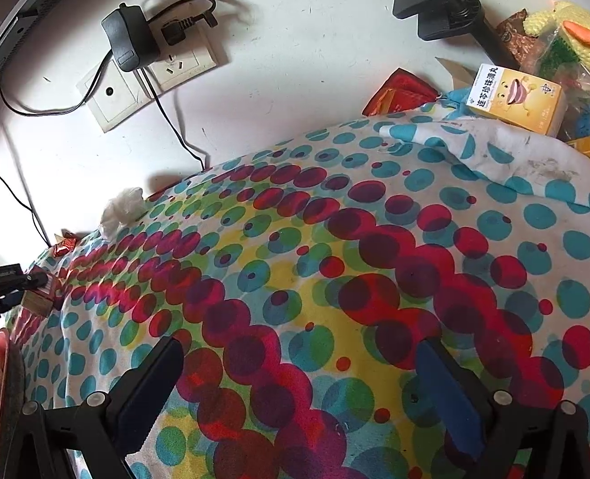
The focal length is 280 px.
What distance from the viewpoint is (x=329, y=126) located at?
1.020ft

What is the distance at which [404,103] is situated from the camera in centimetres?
27.7

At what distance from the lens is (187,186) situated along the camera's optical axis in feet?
1.06

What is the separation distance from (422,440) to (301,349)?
0.07 metres

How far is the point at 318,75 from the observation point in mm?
268

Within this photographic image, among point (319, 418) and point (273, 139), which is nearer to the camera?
point (319, 418)

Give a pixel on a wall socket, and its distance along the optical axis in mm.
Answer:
(139, 83), 243 mm

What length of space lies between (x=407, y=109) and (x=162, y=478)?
1.310ft

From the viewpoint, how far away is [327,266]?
0.16 m

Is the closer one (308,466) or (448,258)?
(308,466)

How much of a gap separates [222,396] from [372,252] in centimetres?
11.8

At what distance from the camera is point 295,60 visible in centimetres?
25.6

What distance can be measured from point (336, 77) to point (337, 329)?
267mm

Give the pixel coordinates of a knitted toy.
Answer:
[584,39]

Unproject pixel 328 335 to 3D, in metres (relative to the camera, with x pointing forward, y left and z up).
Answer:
(0.130, -0.017, -0.047)

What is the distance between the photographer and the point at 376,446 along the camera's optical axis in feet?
0.28

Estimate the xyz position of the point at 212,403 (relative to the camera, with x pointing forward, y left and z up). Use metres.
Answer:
(0.125, 0.044, -0.087)

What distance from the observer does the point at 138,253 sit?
0.26 meters

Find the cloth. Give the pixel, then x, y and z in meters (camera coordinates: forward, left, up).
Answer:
[345,247], at (0.169, -0.031, -0.005)

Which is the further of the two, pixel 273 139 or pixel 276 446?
pixel 273 139
